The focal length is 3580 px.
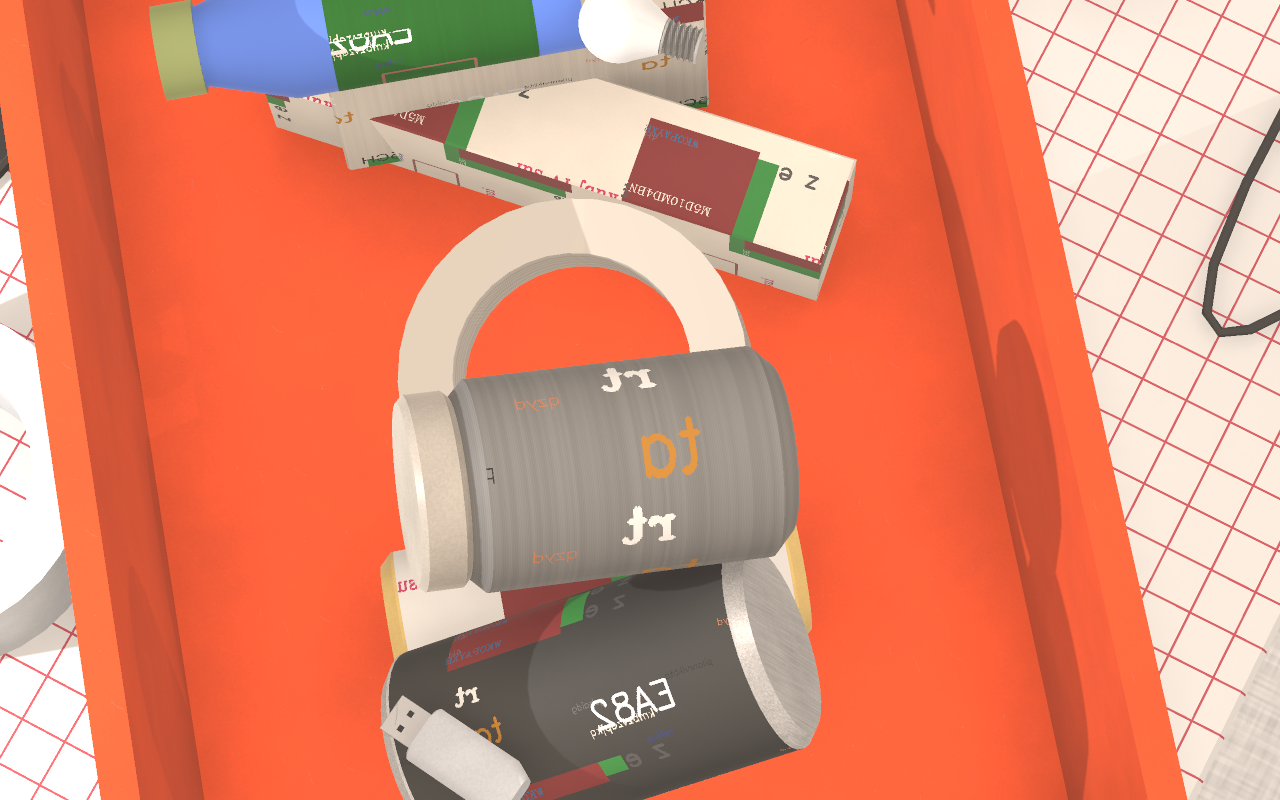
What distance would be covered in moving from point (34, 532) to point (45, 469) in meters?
0.021

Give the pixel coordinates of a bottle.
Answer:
[347, 41]

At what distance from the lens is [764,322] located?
1.216 meters

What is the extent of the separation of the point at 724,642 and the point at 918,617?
15.1 centimetres

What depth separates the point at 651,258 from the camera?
1.129 meters

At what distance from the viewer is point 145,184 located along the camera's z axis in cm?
123.2

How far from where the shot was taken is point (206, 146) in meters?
1.235

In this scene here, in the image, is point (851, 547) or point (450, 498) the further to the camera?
point (851, 547)

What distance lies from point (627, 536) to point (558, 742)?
78mm

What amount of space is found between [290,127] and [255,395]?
0.095m

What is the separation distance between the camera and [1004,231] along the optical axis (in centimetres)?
108.4

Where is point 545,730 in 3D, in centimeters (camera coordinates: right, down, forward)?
(-2.8, 9.9, 107.1)

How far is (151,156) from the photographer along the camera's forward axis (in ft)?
4.049

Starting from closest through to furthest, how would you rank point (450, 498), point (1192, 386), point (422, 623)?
1. point (450, 498)
2. point (422, 623)
3. point (1192, 386)

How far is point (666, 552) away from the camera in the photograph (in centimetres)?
103.8

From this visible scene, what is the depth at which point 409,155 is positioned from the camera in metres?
1.215

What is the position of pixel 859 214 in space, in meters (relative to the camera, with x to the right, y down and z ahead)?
(0.075, -0.063, 1.225)

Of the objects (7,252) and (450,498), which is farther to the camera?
(7,252)

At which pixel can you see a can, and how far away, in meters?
(625,684), 1.063 meters
